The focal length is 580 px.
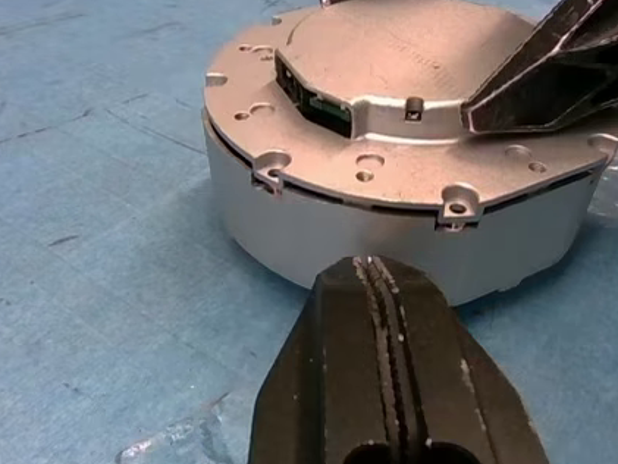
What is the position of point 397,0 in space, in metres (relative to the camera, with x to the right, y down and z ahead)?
(0.022, -0.057, 0.142)

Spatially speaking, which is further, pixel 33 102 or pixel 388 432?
pixel 33 102

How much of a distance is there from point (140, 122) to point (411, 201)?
0.390 ft

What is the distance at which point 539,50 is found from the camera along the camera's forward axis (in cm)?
10.7

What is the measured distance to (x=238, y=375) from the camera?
4.51 inches

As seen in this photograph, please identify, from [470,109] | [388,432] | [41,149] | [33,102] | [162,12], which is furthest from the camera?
[162,12]

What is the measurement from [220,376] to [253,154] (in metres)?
0.04

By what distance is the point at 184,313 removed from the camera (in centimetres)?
12.7

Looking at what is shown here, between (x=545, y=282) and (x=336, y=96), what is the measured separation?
68 millimetres

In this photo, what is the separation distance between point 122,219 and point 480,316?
0.09m

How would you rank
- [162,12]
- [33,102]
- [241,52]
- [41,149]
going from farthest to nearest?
[162,12], [33,102], [41,149], [241,52]

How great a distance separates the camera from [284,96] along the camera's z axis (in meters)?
0.12

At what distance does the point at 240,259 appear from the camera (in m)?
0.14

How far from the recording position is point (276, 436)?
62 mm

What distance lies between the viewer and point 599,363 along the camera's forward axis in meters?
0.12

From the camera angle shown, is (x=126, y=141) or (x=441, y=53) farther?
(x=126, y=141)

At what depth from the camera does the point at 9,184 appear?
162 mm

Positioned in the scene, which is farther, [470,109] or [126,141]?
[126,141]

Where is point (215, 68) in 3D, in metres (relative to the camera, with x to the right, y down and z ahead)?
(-0.022, -0.038, 0.135)

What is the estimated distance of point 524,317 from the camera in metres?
0.13

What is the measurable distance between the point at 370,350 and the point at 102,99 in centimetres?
16.5

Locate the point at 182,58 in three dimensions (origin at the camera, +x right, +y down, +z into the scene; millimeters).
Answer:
(-49, -68, 228)

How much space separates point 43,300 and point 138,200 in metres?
0.04
